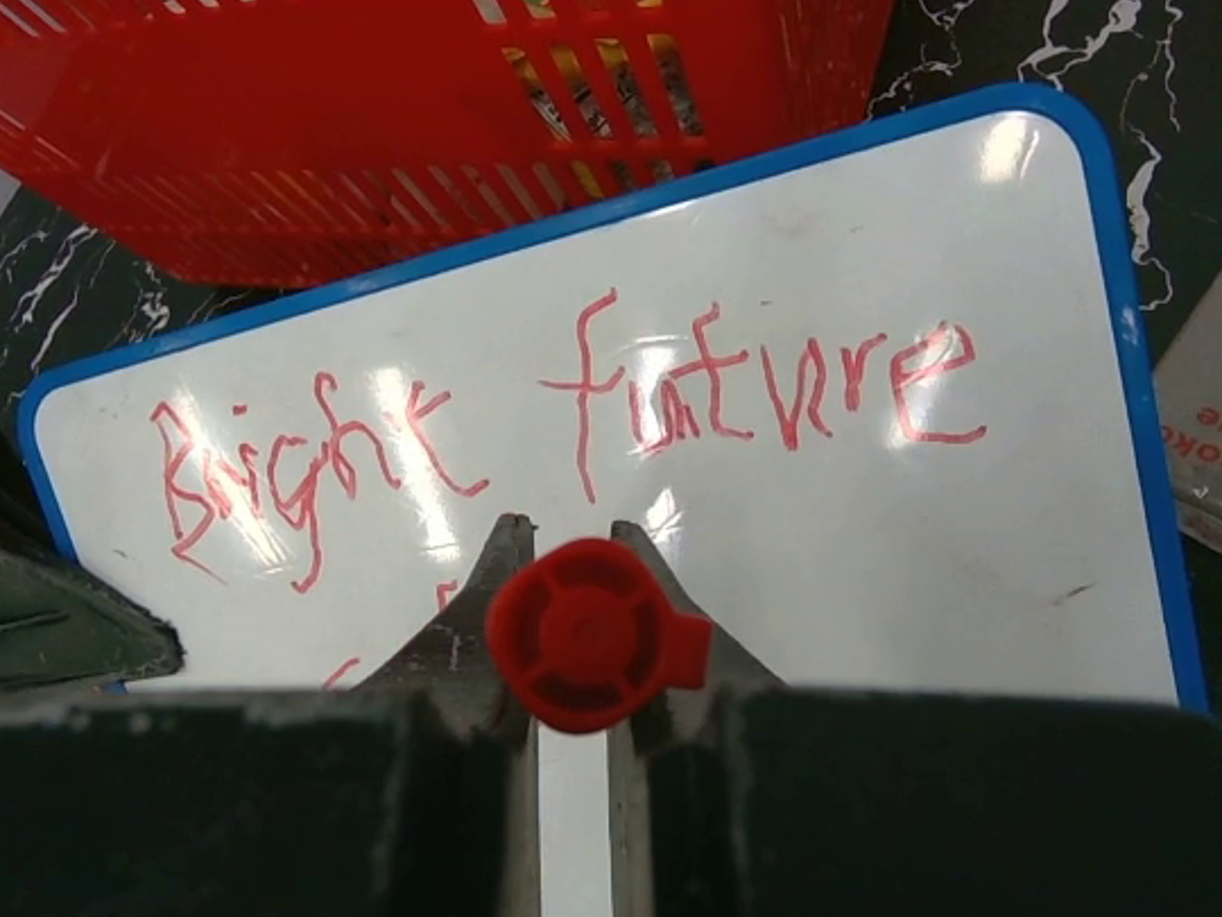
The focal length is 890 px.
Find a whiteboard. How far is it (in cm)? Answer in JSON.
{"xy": [842, 361], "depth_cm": 20.8}
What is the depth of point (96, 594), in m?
0.264
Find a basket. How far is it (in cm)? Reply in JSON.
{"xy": [279, 82], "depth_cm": 29.3}
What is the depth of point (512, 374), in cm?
23.2
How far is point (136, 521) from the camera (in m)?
0.270
